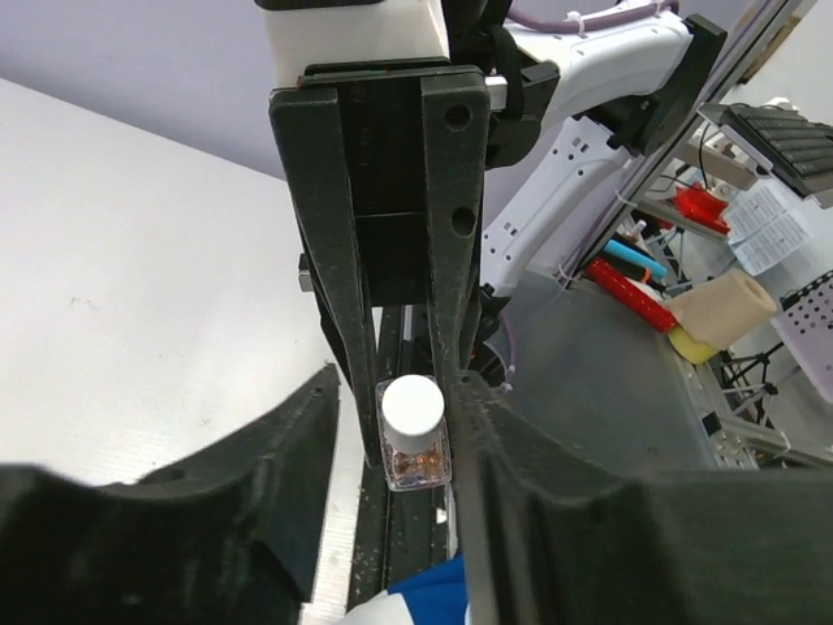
- the plain white cap at (411,400) est. width: 0.015 meters.
- the plain white cap at (411,400) depth estimate: 0.125 meters.
